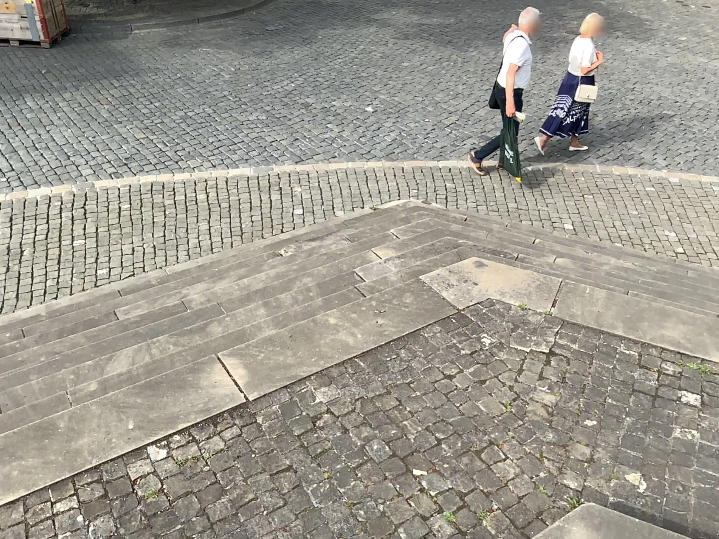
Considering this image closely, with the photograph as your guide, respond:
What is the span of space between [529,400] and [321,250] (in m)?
2.50

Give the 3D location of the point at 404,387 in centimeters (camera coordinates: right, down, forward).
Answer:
(19, 52, 287)

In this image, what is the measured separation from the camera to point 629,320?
3.23 meters

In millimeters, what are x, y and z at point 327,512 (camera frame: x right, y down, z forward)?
(-112, 862, 2333)

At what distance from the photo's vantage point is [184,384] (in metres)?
2.90

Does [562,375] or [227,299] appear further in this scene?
[227,299]

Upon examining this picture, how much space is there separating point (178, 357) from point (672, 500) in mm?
2245

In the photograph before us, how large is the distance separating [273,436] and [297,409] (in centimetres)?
17

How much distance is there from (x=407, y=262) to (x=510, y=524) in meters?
2.09

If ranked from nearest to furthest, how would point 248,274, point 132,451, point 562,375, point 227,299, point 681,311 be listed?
point 132,451 → point 562,375 → point 681,311 → point 227,299 → point 248,274

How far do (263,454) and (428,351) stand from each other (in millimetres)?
933

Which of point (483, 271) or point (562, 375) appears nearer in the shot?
point (562, 375)

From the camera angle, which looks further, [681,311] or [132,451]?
[681,311]

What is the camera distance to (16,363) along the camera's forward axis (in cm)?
369

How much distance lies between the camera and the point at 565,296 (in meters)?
3.44

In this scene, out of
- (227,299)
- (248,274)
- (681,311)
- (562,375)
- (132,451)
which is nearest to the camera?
(132,451)

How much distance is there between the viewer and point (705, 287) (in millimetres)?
4134

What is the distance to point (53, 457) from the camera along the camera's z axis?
251 cm

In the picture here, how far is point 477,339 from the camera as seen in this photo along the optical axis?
3.15 m

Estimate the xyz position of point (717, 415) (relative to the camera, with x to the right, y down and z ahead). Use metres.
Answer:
(1.48, 0.60, 2.72)

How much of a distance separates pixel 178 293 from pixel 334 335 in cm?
197

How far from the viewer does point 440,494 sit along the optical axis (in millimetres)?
2403

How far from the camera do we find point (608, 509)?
91.0 inches
